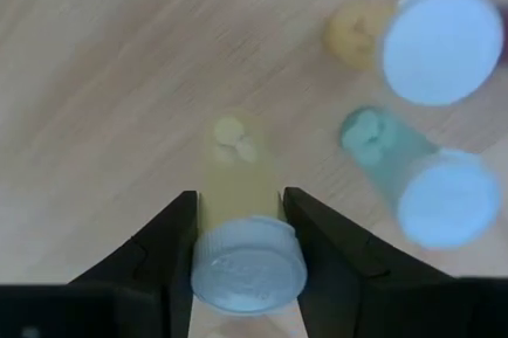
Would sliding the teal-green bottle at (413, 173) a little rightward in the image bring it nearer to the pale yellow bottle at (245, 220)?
no
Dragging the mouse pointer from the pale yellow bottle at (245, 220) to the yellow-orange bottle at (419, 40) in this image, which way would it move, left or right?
right
